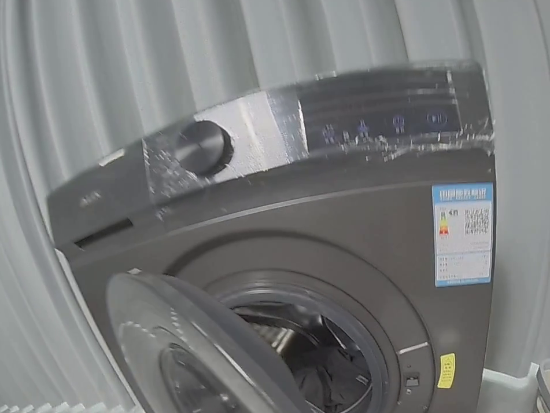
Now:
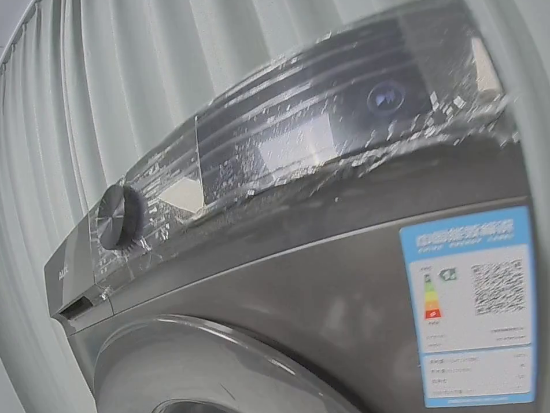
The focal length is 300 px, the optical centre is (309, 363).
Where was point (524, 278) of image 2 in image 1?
[489, 218]
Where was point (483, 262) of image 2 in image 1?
[470, 208]
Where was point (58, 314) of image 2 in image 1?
[71, 244]
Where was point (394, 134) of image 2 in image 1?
[441, 139]
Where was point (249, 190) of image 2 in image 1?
[346, 149]
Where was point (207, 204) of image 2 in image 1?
[310, 151]
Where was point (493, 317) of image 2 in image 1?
[473, 235]
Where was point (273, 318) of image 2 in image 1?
[343, 232]
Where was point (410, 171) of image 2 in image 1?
[442, 158]
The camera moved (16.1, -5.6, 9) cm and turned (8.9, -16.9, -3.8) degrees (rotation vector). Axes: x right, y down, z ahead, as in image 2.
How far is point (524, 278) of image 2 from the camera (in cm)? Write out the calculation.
Match in image 1: (489, 218)
Lens distortion: too large to triangulate
Depth by eye ~ 13.1 cm
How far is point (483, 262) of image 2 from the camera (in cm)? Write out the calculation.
Match in image 1: (470, 208)
Lens distortion: too large to triangulate
Depth by eye ~ 13.8 cm
